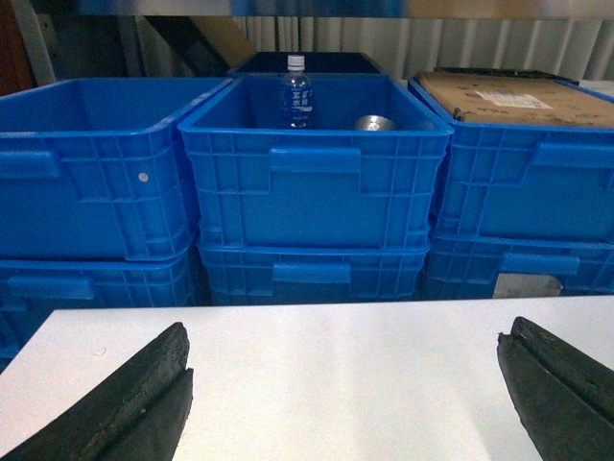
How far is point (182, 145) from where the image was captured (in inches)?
18.52

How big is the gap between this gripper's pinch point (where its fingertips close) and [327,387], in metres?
0.32

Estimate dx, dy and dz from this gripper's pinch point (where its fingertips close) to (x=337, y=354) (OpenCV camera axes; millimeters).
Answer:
(14, 100, 328)

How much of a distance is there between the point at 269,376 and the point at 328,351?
71 mm

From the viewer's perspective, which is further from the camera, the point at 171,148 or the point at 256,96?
the point at 256,96

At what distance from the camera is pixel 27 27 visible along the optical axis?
0.72 meters

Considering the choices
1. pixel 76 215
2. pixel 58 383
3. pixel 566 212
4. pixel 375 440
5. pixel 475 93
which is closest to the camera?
pixel 375 440

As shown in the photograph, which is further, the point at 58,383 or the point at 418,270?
the point at 418,270

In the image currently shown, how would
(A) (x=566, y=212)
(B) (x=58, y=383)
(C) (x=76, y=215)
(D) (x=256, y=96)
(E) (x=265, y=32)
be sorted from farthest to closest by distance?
(E) (x=265, y=32) > (D) (x=256, y=96) > (A) (x=566, y=212) > (C) (x=76, y=215) > (B) (x=58, y=383)

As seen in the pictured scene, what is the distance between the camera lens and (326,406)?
1.220 feet

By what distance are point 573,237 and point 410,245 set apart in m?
0.24

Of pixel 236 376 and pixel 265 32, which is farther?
pixel 265 32

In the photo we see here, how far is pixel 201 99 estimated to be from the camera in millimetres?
541

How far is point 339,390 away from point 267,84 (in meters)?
0.62

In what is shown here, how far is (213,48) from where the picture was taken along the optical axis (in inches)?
45.42

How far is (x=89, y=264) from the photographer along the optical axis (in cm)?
48.0

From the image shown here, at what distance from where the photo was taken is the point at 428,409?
0.37m

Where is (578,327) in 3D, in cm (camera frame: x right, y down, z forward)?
(31.5, 10.1, 46.6)

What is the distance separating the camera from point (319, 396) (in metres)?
0.38

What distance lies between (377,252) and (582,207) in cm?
28.2

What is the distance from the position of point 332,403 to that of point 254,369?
0.297ft

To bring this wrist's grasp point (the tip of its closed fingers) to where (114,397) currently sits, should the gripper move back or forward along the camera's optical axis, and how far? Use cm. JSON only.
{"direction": "back", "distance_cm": 2.9}

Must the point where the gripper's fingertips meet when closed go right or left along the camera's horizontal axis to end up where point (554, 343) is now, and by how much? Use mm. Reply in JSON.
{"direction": "right", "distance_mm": 44}

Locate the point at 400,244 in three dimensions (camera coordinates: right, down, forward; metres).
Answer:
(0.111, 0.001, 0.513)

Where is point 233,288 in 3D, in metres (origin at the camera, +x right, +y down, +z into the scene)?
(-0.117, 0.064, 0.551)

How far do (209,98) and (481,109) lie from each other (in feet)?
1.30

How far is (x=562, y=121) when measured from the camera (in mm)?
499
